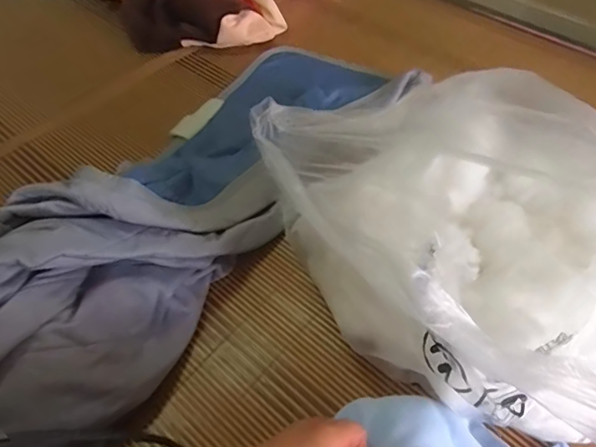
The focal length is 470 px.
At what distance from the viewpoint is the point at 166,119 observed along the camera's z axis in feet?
3.109

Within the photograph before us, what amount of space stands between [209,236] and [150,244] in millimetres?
75

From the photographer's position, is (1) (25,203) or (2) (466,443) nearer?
(2) (466,443)

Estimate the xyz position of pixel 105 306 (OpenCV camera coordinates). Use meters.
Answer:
(-0.185, 0.082, 0.496)

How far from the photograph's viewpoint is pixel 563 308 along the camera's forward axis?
1.319 feet

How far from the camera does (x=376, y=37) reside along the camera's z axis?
108.0 cm

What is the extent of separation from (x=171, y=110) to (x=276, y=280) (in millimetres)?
484

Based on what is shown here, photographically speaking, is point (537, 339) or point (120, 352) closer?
point (537, 339)

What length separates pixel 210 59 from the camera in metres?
0.907

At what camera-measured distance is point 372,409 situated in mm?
388

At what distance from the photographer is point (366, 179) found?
43.4cm

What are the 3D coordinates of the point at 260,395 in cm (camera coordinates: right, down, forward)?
(-3.8, 18.9, 52.5)

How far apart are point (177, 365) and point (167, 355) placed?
19mm

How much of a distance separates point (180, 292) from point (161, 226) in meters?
0.077

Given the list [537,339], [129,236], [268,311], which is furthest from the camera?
[268,311]

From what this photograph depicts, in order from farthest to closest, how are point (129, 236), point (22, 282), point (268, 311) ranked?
point (268, 311) > point (129, 236) > point (22, 282)

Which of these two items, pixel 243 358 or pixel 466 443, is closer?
pixel 466 443

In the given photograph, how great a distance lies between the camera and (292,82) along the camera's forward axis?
0.787 metres

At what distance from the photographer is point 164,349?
0.530 m

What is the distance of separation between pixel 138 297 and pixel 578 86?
31.21 inches

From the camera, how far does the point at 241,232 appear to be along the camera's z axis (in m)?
0.601

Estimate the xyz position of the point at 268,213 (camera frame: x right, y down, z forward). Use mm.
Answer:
(-35, -13, 631)

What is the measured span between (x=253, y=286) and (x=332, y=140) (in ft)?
0.739
